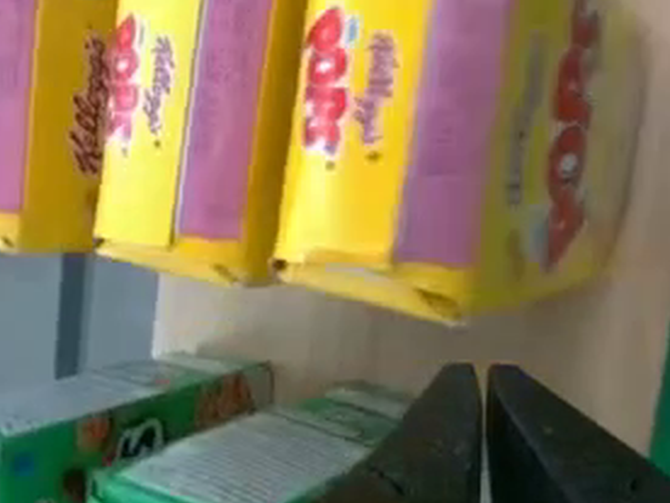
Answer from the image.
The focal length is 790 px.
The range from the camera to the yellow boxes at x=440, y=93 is 12.3 cm.
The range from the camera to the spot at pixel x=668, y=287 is 22.6 cm.
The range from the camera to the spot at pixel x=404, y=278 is 12.6 cm.
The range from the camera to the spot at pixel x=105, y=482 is 17.9 cm.
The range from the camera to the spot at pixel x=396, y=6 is 12.6 cm.
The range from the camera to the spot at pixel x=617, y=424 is 23.5 cm.
